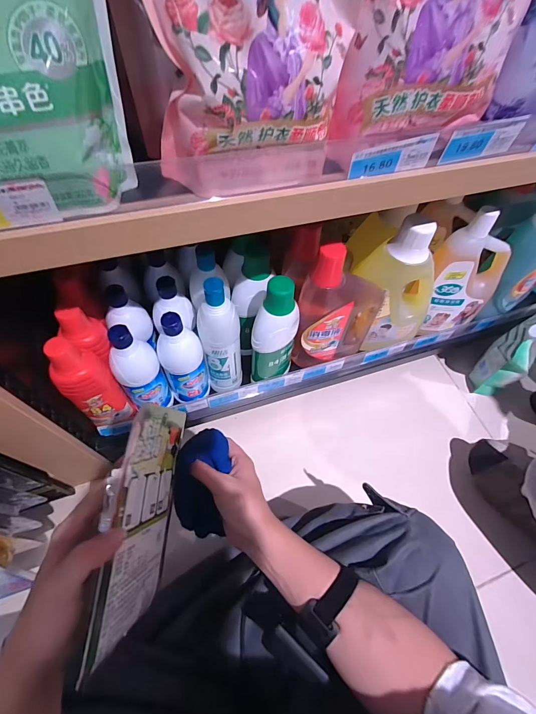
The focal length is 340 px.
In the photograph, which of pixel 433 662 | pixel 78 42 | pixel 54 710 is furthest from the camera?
pixel 433 662

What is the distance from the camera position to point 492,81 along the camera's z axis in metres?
0.304

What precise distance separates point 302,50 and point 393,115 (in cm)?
10.7

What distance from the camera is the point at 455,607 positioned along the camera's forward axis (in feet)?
1.167

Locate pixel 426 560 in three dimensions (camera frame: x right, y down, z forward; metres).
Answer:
(0.172, 0.221, 0.364)

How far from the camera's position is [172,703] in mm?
410

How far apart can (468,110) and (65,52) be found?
1.144ft

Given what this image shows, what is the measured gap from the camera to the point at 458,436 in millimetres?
718

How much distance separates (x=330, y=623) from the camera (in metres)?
0.321

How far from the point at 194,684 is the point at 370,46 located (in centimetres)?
70.8

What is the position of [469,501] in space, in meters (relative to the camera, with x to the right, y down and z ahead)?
(0.388, 0.278, 0.645)

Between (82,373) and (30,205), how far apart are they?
0.238 metres

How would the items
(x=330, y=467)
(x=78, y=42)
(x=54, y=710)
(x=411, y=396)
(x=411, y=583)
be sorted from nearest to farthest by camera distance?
1. (x=78, y=42)
2. (x=54, y=710)
3. (x=411, y=583)
4. (x=330, y=467)
5. (x=411, y=396)

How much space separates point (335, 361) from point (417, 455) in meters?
0.273

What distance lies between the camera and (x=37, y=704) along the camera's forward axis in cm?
24.3

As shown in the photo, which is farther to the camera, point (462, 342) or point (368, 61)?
point (462, 342)

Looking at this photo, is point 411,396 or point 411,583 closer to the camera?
point 411,583

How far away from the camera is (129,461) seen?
0.282m

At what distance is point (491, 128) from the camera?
0.355 meters

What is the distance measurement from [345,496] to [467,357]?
454mm

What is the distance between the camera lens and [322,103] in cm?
27.7

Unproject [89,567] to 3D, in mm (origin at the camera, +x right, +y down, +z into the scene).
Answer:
(-131, 155, 247)

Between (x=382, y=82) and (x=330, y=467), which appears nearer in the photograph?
(x=382, y=82)
